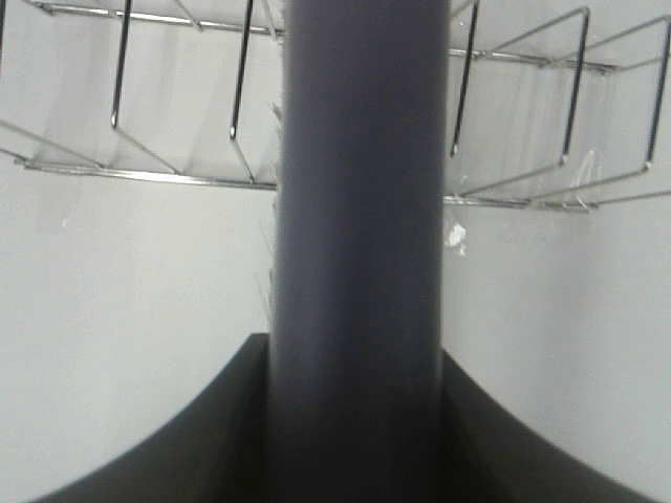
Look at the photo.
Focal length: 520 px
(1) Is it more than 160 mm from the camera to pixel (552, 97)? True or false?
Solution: True
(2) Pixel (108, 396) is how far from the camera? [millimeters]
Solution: 277
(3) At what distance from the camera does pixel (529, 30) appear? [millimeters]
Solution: 289
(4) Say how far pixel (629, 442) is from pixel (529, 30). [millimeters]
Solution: 238
